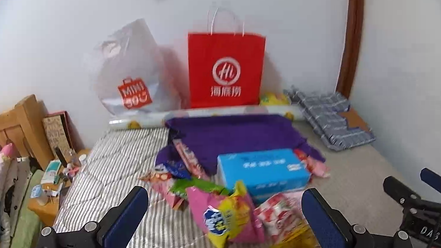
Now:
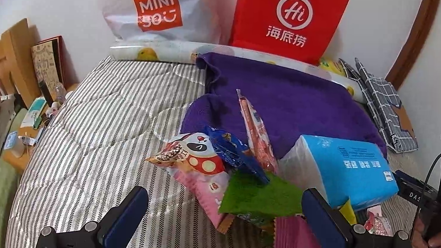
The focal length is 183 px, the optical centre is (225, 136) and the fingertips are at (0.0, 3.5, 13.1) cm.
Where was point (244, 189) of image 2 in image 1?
[179, 184]
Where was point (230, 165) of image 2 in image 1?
[172, 174]
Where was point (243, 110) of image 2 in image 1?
[179, 148]
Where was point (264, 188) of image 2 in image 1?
[187, 182]
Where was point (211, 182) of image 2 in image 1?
[167, 185]
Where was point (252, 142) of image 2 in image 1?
[187, 164]
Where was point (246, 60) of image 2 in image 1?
[197, 117]
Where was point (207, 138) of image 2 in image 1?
[163, 165]
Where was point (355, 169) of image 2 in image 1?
[253, 168]
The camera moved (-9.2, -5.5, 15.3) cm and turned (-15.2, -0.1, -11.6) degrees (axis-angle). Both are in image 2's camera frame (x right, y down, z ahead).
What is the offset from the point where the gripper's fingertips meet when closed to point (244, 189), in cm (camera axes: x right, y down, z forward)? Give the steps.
In image 1: (179, 184)
Lens distortion: too large to triangulate
Depth by eye ≈ 13.3 cm
Right of the camera ≈ 1.5 cm
Down from the camera ≈ 4.0 cm
From the fingertips = (right, down, depth) - fingertips = (1.5, 4.0, 13.3) - (0.0, 3.5, 13.1) = (1.5, 0.5, 0.2) cm
Between the fingers? yes
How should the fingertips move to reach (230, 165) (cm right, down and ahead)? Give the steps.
In image 1: (172, 174)
Lens distortion: small
Corrected for the turn = (172, 174) rotated by (15.2, 0.1, 11.6) degrees = (171, 114)
Disparity in x = 171 - 230 = -59 px
Pixels from centre = 171 - 225 = -54 px
Depth = (focal length * move right - pixels from centre * move ahead) / disparity = (183 * (-9.2) - (-54) * 15.3) / (-59) = (-1683.6 - (-826.2)) / (-59) = -857.4 / (-59) = 14.5 cm
Right of the camera = (x - centre x) * depth / focal length = (230 - 225) * 14.5 / 183 = 0.4 cm
Down from the camera = (y - centre y) * depth / focal length = (165 - 136) * 14.5 / 183 = 2.3 cm
From the fingertips = (right, down, depth) - fingertips = (0.4, 2.3, 14.5) - (0.0, 3.5, 13.1) = (0.4, -1.2, 1.4) cm
Between the fingers? no
